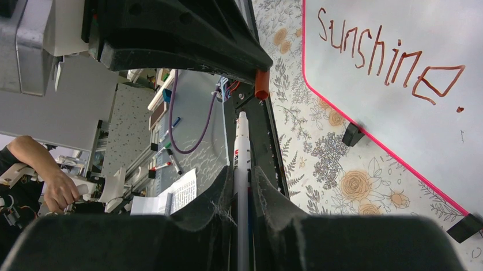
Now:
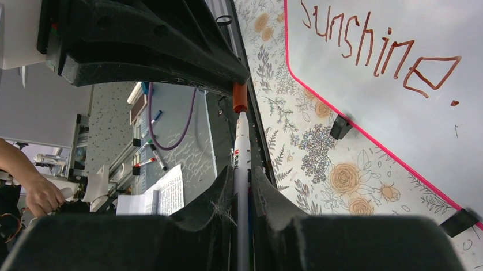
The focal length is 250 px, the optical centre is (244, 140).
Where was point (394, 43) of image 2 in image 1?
[403, 54]
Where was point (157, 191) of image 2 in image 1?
[171, 194]
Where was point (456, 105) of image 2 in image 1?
[461, 111]
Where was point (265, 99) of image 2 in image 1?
[281, 108]
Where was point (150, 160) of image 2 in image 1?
[166, 164]
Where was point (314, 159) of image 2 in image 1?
[326, 166]
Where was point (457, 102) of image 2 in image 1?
[462, 108]
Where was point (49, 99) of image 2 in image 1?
[74, 104]
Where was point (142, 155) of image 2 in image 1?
[158, 159]
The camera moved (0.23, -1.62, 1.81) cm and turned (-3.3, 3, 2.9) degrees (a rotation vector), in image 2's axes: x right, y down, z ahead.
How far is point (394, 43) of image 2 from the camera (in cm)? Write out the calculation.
Same point in image 1: (403, 54)
Lens distortion: small
With the camera's turn undone = (403, 54) rotated by (3.3, -3, -2.9) degrees = (384, 33)
Shift in x = 384 − 394 = -10 px
Pixels from centre = 384 − 244 = 140 px
Depth = (focal length × move right − pixels from centre × move ahead) ÷ shift = (250 × 0.23 − 140 × 1.81) ÷ (-10) = (57.5 − 253.4) ÷ (-10) = -195.9 ÷ (-10) = 19.6 cm
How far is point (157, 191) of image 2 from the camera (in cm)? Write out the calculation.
Same point in image 1: (171, 194)
Lens distortion: small
With the camera's turn undone = (171, 194) rotated by (3.3, -3, -2.9) degrees = (160, 184)
Shift in y = 184 − 191 = -7 px, too small to triangulate
Estimated depth ≈ 68.5 cm
